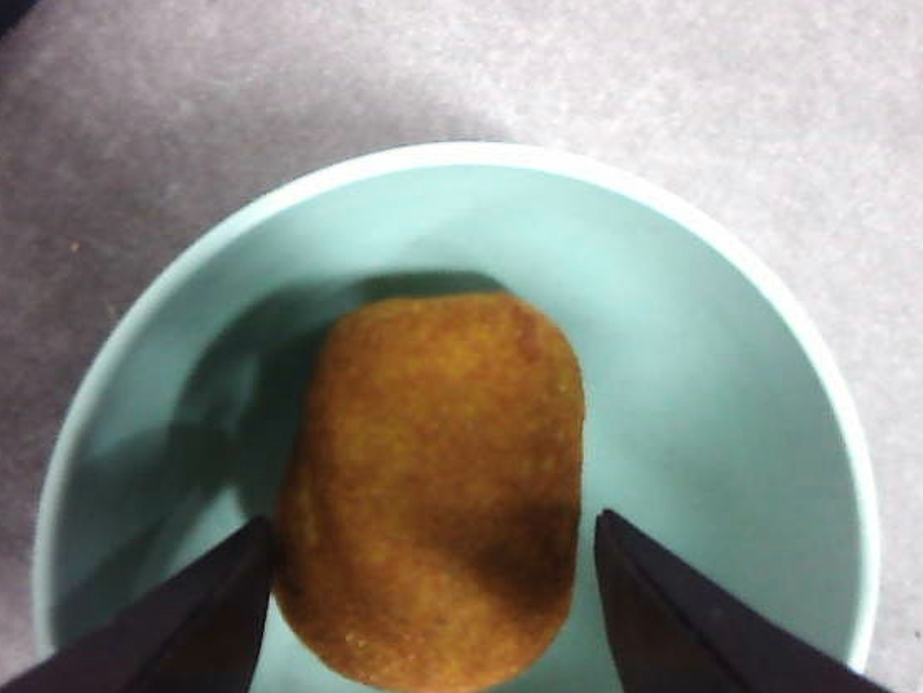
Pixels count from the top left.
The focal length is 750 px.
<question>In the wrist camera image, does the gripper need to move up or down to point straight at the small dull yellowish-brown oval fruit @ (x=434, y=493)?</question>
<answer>Up.</answer>
